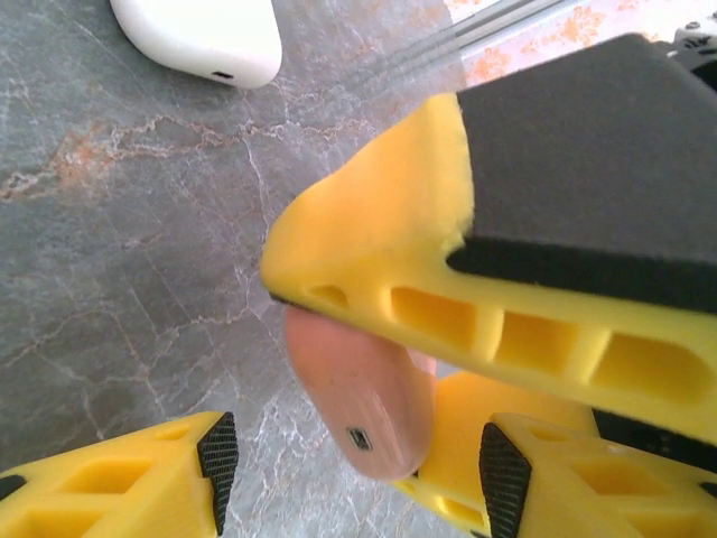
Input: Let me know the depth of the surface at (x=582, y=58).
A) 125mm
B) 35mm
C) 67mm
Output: C)
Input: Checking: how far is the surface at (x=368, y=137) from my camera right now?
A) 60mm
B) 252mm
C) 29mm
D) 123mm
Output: B)
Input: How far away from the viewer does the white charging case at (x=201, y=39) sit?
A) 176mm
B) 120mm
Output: B)
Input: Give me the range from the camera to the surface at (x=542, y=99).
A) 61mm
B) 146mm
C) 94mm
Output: A)
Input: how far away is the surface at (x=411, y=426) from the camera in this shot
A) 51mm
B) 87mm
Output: B)
